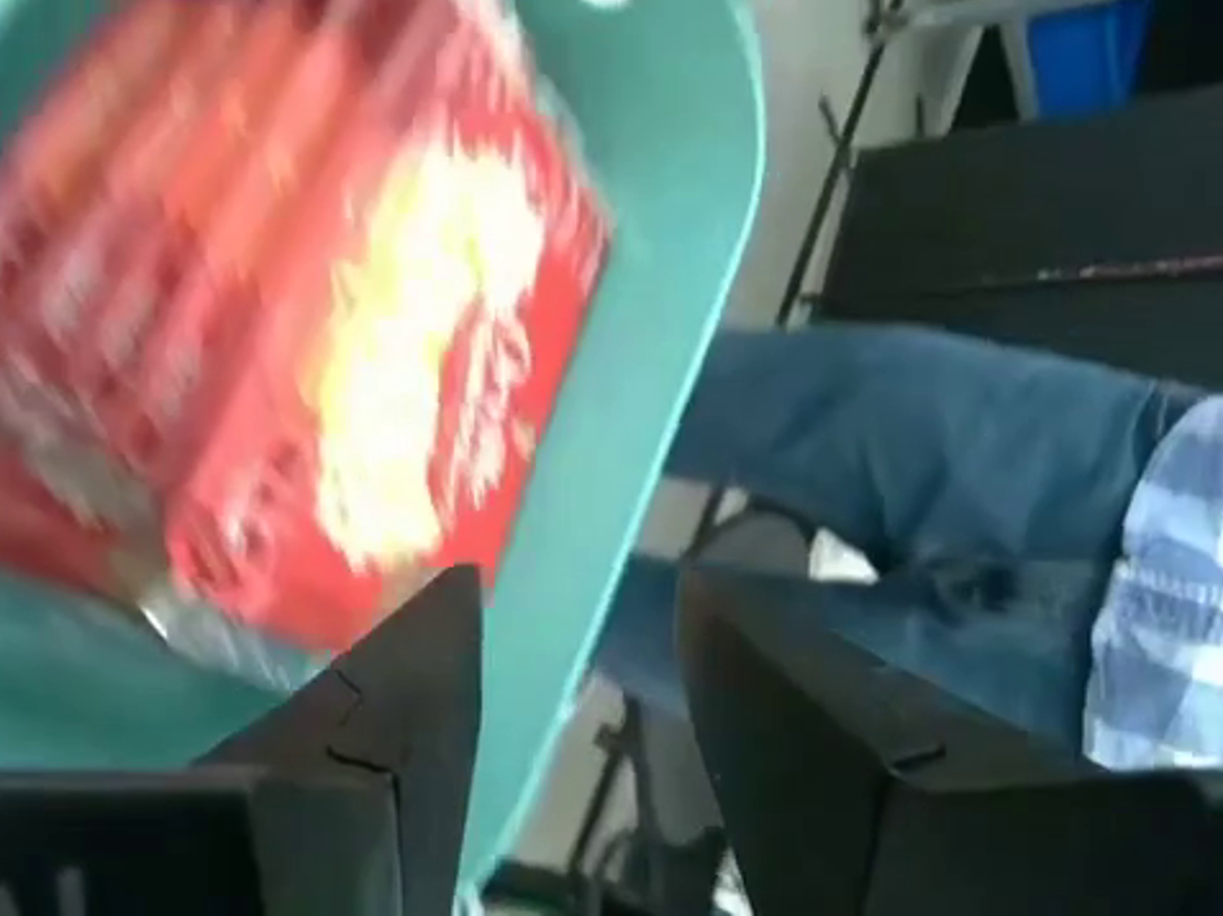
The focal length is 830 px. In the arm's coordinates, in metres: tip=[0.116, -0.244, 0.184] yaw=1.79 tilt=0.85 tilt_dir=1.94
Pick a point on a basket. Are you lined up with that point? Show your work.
Basket: pixel (662, 224)
Spot straight below the gripper: (221, 489)
Error right in the picture ~ 0.157 m
Error up in the picture ~ 0.056 m
Picture right, in the arm's axes = (cos(yaw), sin(yaw)) = (cos(1.79), sin(1.79)) = (-0.217, 0.976)
Picture up, in the arm's axes = (-sin(yaw), cos(yaw)) = (-0.976, -0.217)
Move = error right * picture right + error up * picture up = 0.157 * (-0.217, 0.976) + 0.056 * (-0.976, -0.217) = (-0.089, 0.141) m
New position = tip + move = (0.116, -0.244) + (-0.089, 0.141) = (0.027, -0.103) m
Length of the move = sqrt((-0.089)**2 + 0.141**2) = 0.167 m
Lined up (within 0.02 m)? 0.167 >= 0.02, so no
